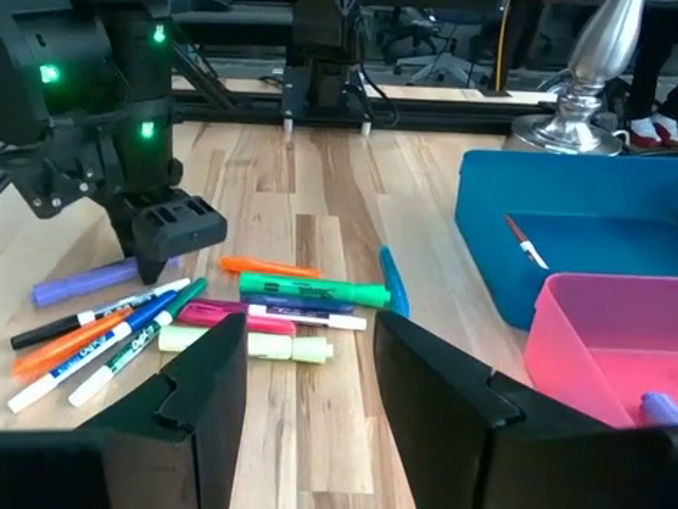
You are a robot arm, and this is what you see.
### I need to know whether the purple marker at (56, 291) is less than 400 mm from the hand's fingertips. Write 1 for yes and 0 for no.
1

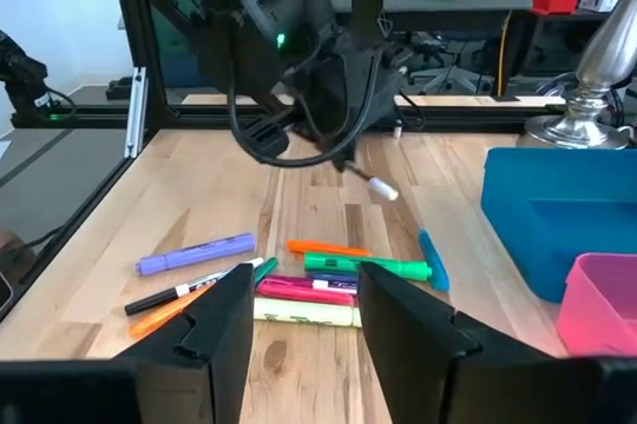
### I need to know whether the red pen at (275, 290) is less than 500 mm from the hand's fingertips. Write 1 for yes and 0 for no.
1

